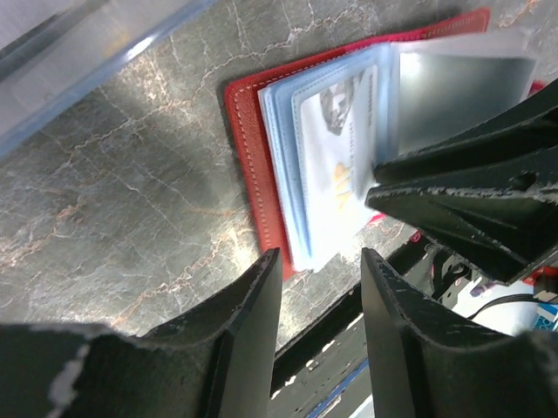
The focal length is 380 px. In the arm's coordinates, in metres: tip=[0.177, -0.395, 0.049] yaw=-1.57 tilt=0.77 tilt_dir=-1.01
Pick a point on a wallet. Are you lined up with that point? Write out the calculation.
Wallet: at (241, 91)
Where the gripper would land if lowered straight down: (269, 220)
Gap right in the image ≈ -0.008 m
Gap up in the image ≈ 0.060 m
Image right, in the arm's axes = (cos(yaw), sin(yaw)) = (cos(-1.57), sin(-1.57)) = (0.001, -1.000)
Image up, in the arm's axes = (-sin(yaw), cos(yaw)) = (1.000, 0.001)
Move = gap right * image right + gap up * image up = -0.008 * (0.001, -1.000) + 0.060 * (1.000, 0.001) = (0.060, 0.008) m
New position = tip + move = (0.177, -0.395) + (0.060, 0.008) = (0.237, -0.387) m
Length of the move = sqrt(0.060^2 + 0.008^2) = 0.061 m
Lined up (within 0.02 m)? 0.061 >= 0.02, so no
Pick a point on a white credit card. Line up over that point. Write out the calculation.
White credit card: at (339, 111)
Where the gripper would land if lowered straight down: (269, 220)
Gap right in the image ≈ 0.035 m
Gap up in the image ≈ 0.047 m
Image right, in the arm's axes = (cos(yaw), sin(yaw)) = (cos(-1.57), sin(-1.57)) = (0.001, -1.000)
Image up, in the arm's axes = (-sin(yaw), cos(yaw)) = (1.000, 0.001)
Move = gap right * image right + gap up * image up = 0.035 * (0.001, -1.000) + 0.047 * (1.000, 0.001) = (0.047, -0.035) m
New position = tip + move = (0.177, -0.395) + (0.047, -0.035) = (0.224, -0.430) m
Length of the move = sqrt(0.047^2 + (-0.035)^2) = 0.059 m
Lined up before the move (within 0.02 m)? 0.059 >= 0.02, so no
